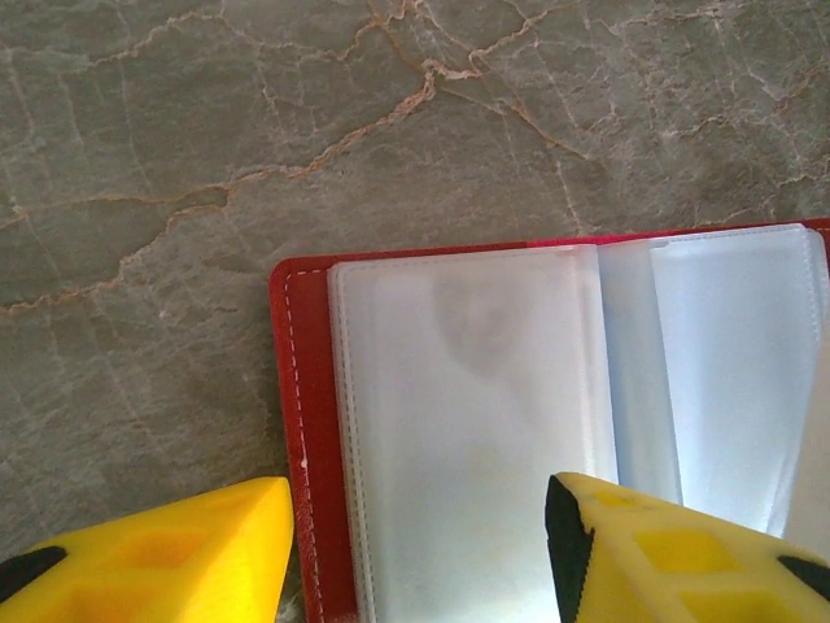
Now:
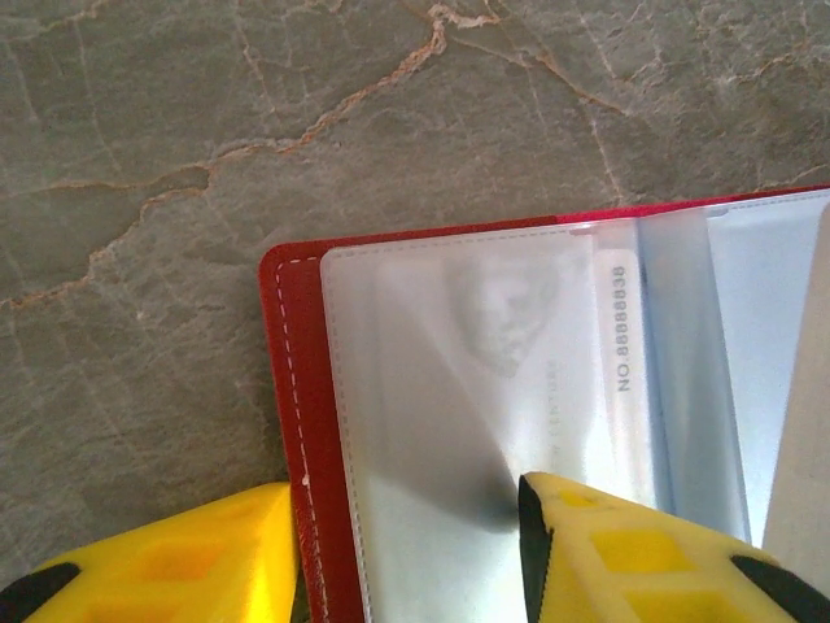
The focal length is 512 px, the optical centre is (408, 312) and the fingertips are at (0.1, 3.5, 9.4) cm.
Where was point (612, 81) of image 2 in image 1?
[575, 129]
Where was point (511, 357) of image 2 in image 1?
[492, 363]
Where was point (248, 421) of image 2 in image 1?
[253, 411]
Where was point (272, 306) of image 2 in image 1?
[280, 311]
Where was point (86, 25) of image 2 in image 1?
[128, 62]
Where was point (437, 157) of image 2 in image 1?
[425, 188]
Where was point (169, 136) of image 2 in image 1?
[195, 160]
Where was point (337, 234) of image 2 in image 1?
[339, 250]
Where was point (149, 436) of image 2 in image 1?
[165, 421]
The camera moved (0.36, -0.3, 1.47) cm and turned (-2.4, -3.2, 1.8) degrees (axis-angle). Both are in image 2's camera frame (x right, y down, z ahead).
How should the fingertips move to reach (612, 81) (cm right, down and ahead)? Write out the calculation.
Match in image 1: (575, 129)
Lens distortion: small, but the parallax is too slight for a reliable depth
Depth ≈ 10.8 cm
Right of the camera = (x − centre x) × depth ÷ focal length = (612 − 408) × 10.8 ÷ 512 = 4.3 cm
Down from the camera = (y − centre y) × depth ÷ focal length = (81 − 312) × 10.8 ÷ 512 = -4.9 cm
From the fingertips = (right, down, depth) − fingertips = (4.3, -4.9, 10.8) − (0.1, 3.5, 9.4) = (4.2, -8.4, 1.4) cm
Between the fingers? no
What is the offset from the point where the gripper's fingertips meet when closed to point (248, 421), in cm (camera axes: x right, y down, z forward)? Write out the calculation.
Match in image 1: (253, 411)
Lens distortion: small
Without the rotation = (253, 411) rotated by (2.4, 3.2, -1.8) degrees = (287, 392)
Disparity in x = 287 − 248 = 39 px
Pixels from centre = 287 − 408 = -121 px
Depth = (focal length × move right − pixels from centre × move ahead) ÷ disparity = (512 × 0.36 − (-121) × 1.47) ÷ 39 = (184.32 − (-177.87)) ÷ 39 = 362.19 ÷ 39 = 9.3 cm
Right of the camera = (x − centre x) × depth ÷ focal length = (248 − 408) × 9.3 ÷ 512 = -2.9 cm
Down from the camera = (y − centre y) × depth ÷ focal length = (421 − 312) × 9.3 ÷ 512 = 2.0 cm
From the fingertips = (right, down, depth) − fingertips = (-2.9, 2.0, 9.3) − (0.1, 3.5, 9.4) = (-3.0, -1.5, -0.1) cm
Between the fingers? maybe
